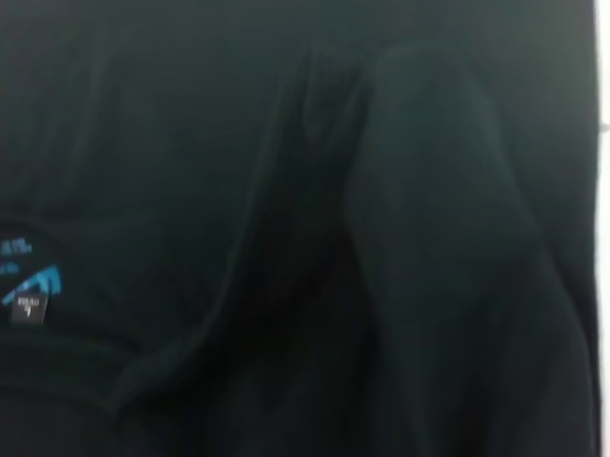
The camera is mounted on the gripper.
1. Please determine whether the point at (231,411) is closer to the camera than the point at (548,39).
yep
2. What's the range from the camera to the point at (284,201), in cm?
30 centimeters
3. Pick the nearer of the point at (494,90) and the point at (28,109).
the point at (494,90)
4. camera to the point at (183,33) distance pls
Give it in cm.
39 centimeters
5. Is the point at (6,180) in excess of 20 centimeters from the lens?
yep
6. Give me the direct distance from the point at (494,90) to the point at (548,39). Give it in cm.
3 centimeters
